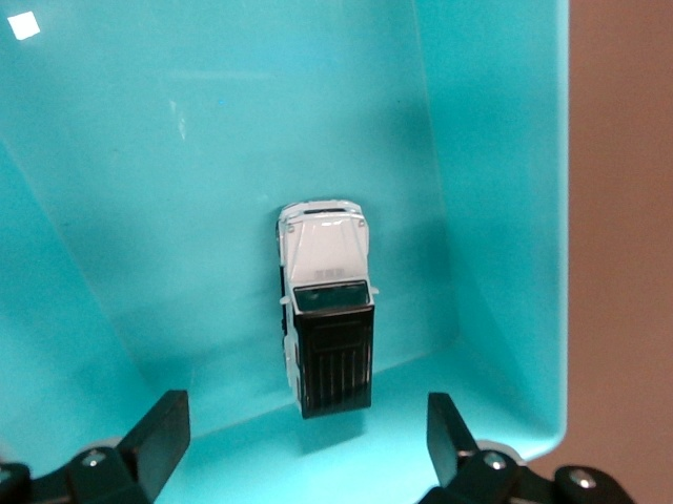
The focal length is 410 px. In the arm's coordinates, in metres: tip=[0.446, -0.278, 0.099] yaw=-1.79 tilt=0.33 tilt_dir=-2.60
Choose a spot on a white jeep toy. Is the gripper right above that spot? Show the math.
White jeep toy: at (324, 315)
Going straight down, the gripper lands at: (291, 326)
Gap right in the image ≈ 0.018 m
Gap up in the image ≈ 0.007 m
Image right, in the arm's axes = (cos(yaw), sin(yaw)) = (cos(-1.79), sin(-1.79)) = (-0.217, -0.976)
Image up, in the arm's axes = (-sin(yaw), cos(yaw)) = (0.976, -0.217)
Move = gap right × image right + gap up × image up = 0.018 × (-0.217, -0.976) + 0.007 × (0.976, -0.217) = (0.003, -0.019) m
Goal = tip + move = (0.446, -0.278) + (0.003, -0.019) = (0.449, -0.297) m
Length of the move = √(0.003² + (-0.019)²) = 0.019 m
Lined up (within 0.02 m)? 0.019 < 0.02, so yes
